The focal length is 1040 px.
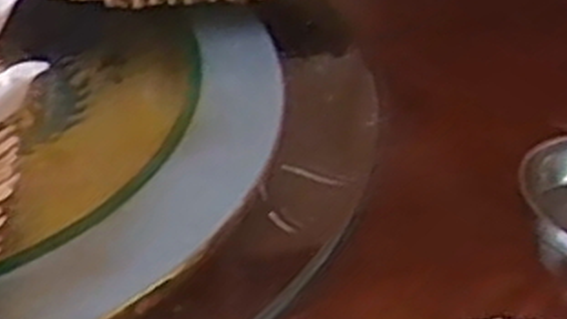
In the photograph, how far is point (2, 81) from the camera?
0.514 metres

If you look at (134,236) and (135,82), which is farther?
(135,82)

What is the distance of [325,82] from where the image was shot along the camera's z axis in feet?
2.090

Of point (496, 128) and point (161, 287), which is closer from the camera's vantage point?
point (161, 287)

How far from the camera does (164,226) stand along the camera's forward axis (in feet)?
1.787

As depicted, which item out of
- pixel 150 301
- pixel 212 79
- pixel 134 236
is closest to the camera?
pixel 150 301

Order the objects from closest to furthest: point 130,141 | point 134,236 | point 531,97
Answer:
point 134,236, point 130,141, point 531,97

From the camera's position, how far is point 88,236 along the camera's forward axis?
50.7 cm

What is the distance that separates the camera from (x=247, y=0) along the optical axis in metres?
0.676

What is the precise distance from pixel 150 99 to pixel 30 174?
0.100 m

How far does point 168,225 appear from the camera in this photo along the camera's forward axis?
549mm

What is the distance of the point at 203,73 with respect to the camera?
25.05 inches

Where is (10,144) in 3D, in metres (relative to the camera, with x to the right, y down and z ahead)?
(-0.133, -0.007, 0.502)

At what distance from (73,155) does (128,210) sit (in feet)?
0.195

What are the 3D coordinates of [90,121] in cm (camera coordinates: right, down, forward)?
(-11.0, -2.2, 58.9)

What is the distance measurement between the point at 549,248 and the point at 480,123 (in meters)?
0.262

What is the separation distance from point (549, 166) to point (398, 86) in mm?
207

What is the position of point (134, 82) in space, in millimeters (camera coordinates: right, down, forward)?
(-92, -47, 636)

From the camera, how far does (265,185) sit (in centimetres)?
54.1

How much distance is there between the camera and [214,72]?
64.6 cm

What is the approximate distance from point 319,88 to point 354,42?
137 millimetres

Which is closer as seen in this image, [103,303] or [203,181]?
[103,303]
